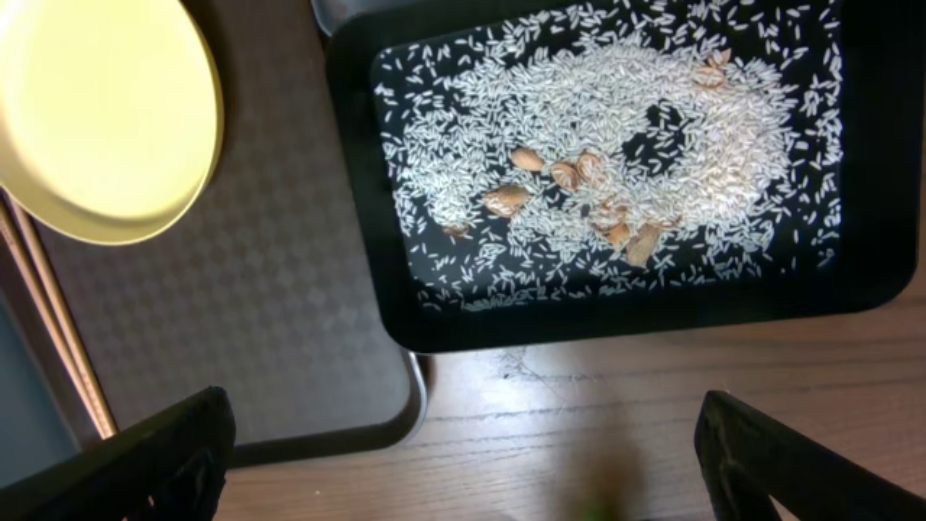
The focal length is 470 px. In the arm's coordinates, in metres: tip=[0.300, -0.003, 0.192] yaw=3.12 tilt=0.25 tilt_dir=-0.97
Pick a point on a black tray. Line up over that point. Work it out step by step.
Black tray: at (865, 277)
Going straight down, the gripper lands at: (508, 243)
Gap right in the image: about 0.194 m
Gap up in the image: about -0.010 m
Image right, in the arm's axes = (cos(yaw), sin(yaw)) = (cos(3.12), sin(3.12)) = (-1.000, 0.022)
Image up, in the arm's axes = (-sin(yaw), cos(yaw)) = (-0.022, -1.000)
Move = gap right * image right + gap up * image up = 0.194 * (-1.000, 0.022) + (-0.010) * (-0.022, -1.000) = (-0.194, 0.014) m
New position = tip + move = (0.300, -0.003) + (-0.194, 0.014) = (0.106, 0.011) m
Length of the move = sqrt((-0.194)^2 + 0.014^2) = 0.195 m
Lined up before the move (within 0.02 m)? 0.195 >= 0.02, so no
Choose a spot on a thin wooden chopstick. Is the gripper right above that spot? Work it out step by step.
Thin wooden chopstick: at (34, 245)
Going straight down, the gripper lands at: (508, 243)
Gap right in the image: about -0.350 m
Gap up in the image: about -0.014 m
Image right, in the arm's axes = (cos(yaw), sin(yaw)) = (cos(3.12), sin(3.12)) = (-1.000, 0.022)
Image up, in the arm's axes = (-sin(yaw), cos(yaw)) = (-0.022, -1.000)
Move = gap right * image right + gap up * image up = -0.350 * (-1.000, 0.022) + (-0.014) * (-0.022, -1.000) = (0.350, 0.006) m
New position = tip + move = (0.300, -0.003) + (0.350, 0.006) = (0.650, 0.003) m
Length of the move = sqrt(0.350^2 + 0.006^2) = 0.350 m
Lined up (within 0.02 m)? 0.350 >= 0.02, so no
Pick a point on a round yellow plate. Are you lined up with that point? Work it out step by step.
Round yellow plate: at (110, 93)
Going straight down, the gripper lands at: (508, 243)
Gap right in the image: about -0.262 m
Gap up in the image: about 0.091 m
Image right, in the arm's axes = (cos(yaw), sin(yaw)) = (cos(3.12), sin(3.12)) = (-1.000, 0.022)
Image up, in the arm's axes = (-sin(yaw), cos(yaw)) = (-0.022, -1.000)
Move = gap right * image right + gap up * image up = -0.262 * (-1.000, 0.022) + 0.091 * (-0.022, -1.000) = (0.260, -0.097) m
New position = tip + move = (0.300, -0.003) + (0.260, -0.097) = (0.560, -0.100) m
Length of the move = sqrt(0.260^2 + (-0.097)^2) = 0.278 m
Lined up (within 0.02 m)? 0.278 >= 0.02, so no
